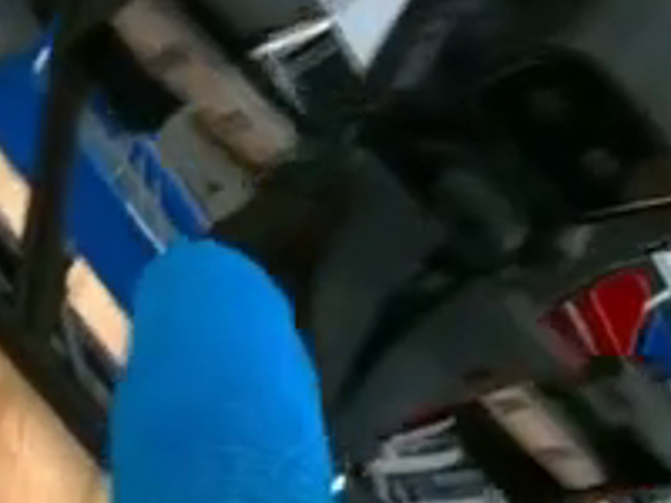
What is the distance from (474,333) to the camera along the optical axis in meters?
0.246

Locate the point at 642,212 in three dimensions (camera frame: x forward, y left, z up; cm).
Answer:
(25.3, -6.8, 0.8)

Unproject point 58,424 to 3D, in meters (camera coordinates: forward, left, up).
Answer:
(0.572, 0.150, -0.093)

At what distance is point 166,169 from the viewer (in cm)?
227.0

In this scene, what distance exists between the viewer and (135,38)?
248 millimetres

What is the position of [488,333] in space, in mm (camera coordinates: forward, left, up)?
(247, -33, -19)

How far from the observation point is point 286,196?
0.803ft

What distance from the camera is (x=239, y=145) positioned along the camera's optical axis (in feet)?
0.843

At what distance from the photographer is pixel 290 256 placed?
244 mm

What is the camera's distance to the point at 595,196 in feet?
0.840

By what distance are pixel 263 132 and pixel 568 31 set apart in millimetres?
69

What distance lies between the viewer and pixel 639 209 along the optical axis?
0.829 ft

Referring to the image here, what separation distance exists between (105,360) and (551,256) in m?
0.419

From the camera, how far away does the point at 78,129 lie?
0.519m

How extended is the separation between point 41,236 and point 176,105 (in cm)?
30.2
